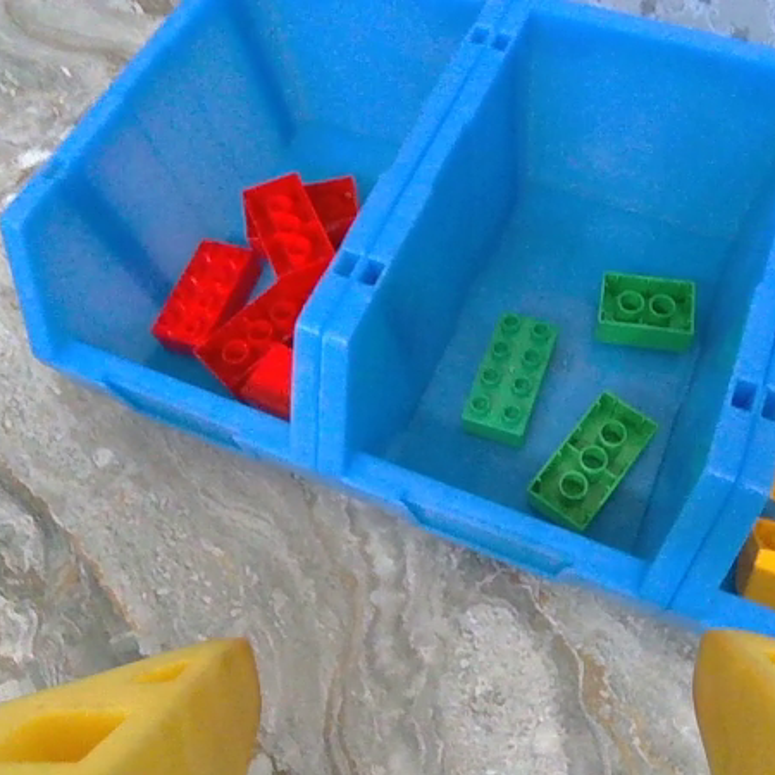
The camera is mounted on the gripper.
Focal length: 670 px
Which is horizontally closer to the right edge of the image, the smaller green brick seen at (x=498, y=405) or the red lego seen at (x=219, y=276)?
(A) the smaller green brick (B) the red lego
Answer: (A) the smaller green brick
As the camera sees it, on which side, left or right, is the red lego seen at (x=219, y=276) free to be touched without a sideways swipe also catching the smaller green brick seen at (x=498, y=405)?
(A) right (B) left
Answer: (B) left
